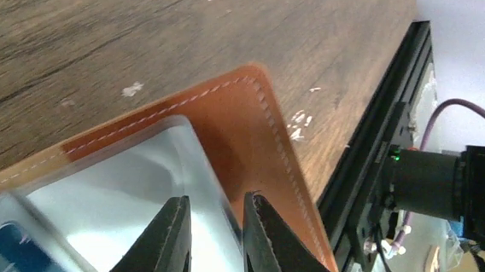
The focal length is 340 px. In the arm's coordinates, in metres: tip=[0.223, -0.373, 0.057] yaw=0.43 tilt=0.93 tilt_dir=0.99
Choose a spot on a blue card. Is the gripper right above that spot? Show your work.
Blue card: pixel (8, 265)
Spot straight below the gripper: (212, 214)
Error right in the image ≈ -0.044 m
Error up in the image ≈ -0.007 m
Image right, in the arm's axes = (cos(yaw), sin(yaw)) = (cos(0.43), sin(0.43)) = (0.909, 0.417)
Image up, in the arm's axes = (-sin(yaw), cos(yaw)) = (-0.417, 0.909)
Move = error right × image right + error up × image up = -0.044 × (0.909, 0.417) + (-0.007) × (-0.417, 0.909) = (-0.037, -0.025) m
Goal = tip + move = (0.223, -0.373) + (-0.037, -0.025) = (0.186, -0.398) m
Distance to move = √((-0.037)² + (-0.025)²) = 0.045 m
Lined up (within 0.02 m)? 0.045 ≥ 0.02, so no
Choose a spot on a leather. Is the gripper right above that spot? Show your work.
Leather: pixel (261, 161)
Spot straight below the gripper: (212, 214)
Error right in the image ≈ 0.020 m
Error up in the image ≈ 0.013 m
Image right, in the arm's axes = (cos(yaw), sin(yaw)) = (cos(0.43), sin(0.43)) = (0.909, 0.417)
Image up, in the arm's axes = (-sin(yaw), cos(yaw)) = (-0.417, 0.909)
Move = error right × image right + error up × image up = 0.020 × (0.909, 0.417) + 0.013 × (-0.417, 0.909) = (0.013, 0.020) m
Goal = tip + move = (0.223, -0.373) + (0.013, 0.020) = (0.236, -0.353) m
Distance to move = √(0.013² + 0.020²) = 0.024 m
Lined up (within 0.02 m)? 0.024 ≥ 0.02, so no
